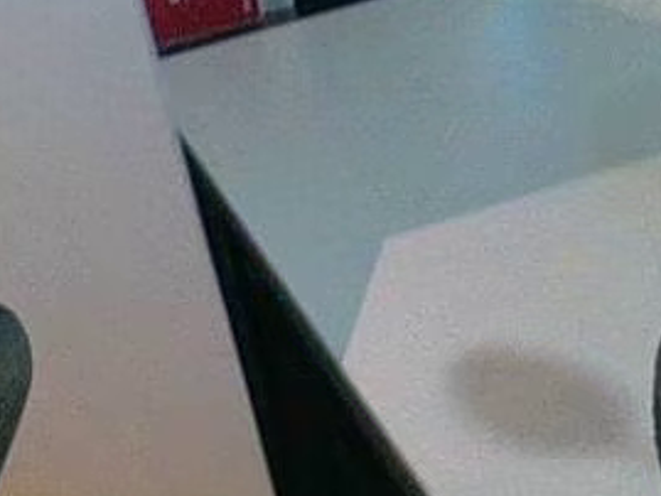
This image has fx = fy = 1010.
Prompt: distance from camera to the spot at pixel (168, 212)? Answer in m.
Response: 0.244 m.

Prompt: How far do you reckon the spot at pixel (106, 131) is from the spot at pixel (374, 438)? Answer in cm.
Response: 15.5 cm.

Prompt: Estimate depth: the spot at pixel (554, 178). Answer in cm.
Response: 47.3 cm.

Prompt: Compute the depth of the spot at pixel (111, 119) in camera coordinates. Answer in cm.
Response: 23.0 cm.

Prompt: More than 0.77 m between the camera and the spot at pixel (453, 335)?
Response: No.

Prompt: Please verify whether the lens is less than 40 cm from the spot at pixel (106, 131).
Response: Yes.

